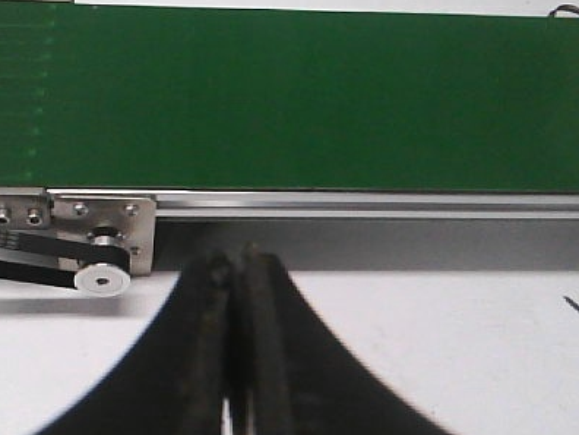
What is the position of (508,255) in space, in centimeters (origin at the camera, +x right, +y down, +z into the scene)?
(13.0, 2.2, 45.0)

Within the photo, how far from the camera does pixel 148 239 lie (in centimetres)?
37.3

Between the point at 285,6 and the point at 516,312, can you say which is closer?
the point at 516,312

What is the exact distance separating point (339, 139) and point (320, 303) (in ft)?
0.302

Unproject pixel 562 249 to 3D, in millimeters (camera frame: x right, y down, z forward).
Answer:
(164, 18, 460)

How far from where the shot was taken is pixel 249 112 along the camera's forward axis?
392 millimetres

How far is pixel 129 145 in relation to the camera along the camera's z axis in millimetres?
364

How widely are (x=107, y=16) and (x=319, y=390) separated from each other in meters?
0.394

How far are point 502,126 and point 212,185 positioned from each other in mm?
170

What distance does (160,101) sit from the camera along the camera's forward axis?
0.387 metres

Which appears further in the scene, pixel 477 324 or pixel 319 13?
pixel 319 13

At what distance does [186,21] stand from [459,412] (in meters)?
0.267

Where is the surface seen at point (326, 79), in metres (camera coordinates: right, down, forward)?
(0.022, -0.080, 0.417)

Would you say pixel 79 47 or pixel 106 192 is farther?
pixel 79 47

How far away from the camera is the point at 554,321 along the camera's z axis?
0.427 metres

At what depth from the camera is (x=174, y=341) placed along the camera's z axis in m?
0.084

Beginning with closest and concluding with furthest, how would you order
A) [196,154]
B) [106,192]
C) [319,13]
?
[106,192] → [196,154] → [319,13]

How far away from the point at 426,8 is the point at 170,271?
33.1cm

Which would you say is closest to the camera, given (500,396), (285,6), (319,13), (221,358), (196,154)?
(221,358)

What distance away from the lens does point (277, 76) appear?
1.356 feet

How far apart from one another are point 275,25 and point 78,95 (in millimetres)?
135

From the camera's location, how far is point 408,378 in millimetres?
391

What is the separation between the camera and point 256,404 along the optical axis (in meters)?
0.085
